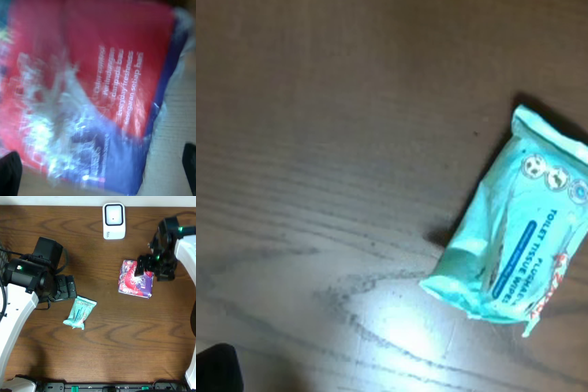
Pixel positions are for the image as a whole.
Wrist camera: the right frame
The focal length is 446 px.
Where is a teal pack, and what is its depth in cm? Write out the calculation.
Location: (528, 220)
Edges: (471, 317), (579, 138)
Span in the image = sqrt((579 - 471)**2 + (317 - 138)**2) = 209 px
True span ~ 12.3 cm
Distance = focal length * true span / span in the image = 446 * 12.3 / 209 = 26.2 cm
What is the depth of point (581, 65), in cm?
26.3
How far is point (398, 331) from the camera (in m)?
0.300
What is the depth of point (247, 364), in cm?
29.9
